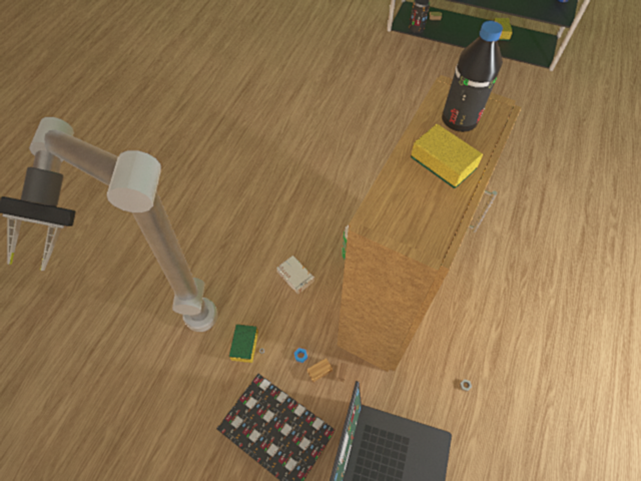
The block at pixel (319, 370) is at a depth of 1.19 meters.
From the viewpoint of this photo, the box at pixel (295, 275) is 1.33 meters away.
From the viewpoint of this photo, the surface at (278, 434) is 1.12 meters away.
